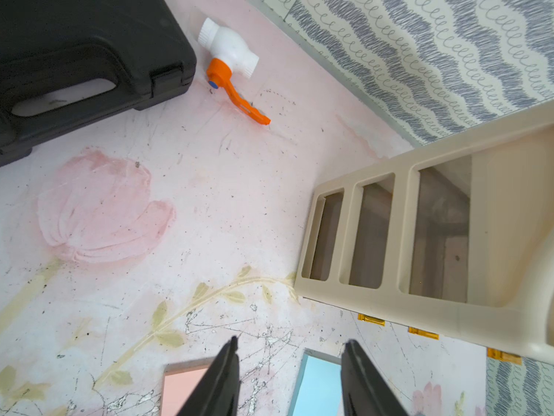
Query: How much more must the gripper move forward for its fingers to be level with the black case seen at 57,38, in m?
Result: 0.17 m forward.
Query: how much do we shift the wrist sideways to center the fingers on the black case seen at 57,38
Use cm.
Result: Approximately 18 cm left.
